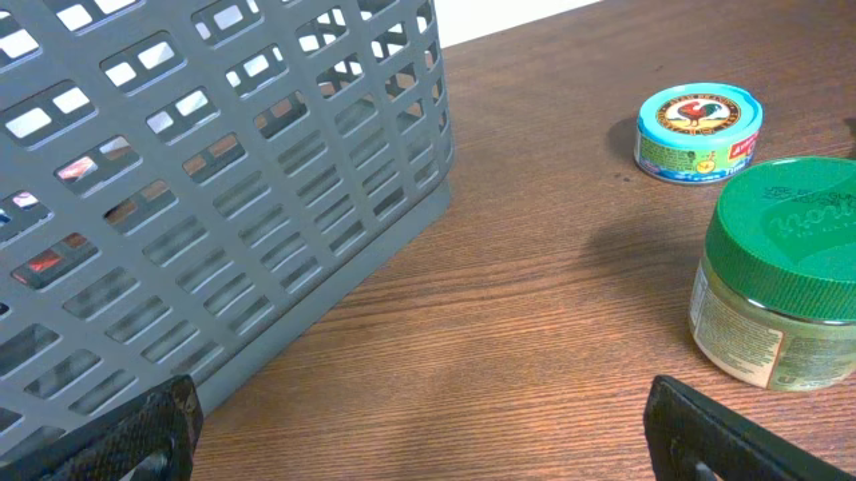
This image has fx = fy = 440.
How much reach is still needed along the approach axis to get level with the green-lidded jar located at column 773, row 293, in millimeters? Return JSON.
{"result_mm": 63}
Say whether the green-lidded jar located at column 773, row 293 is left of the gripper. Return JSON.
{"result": false}
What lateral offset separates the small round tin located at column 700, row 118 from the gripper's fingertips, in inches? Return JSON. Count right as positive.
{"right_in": 7.2}
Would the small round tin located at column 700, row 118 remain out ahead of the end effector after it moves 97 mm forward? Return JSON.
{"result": true}
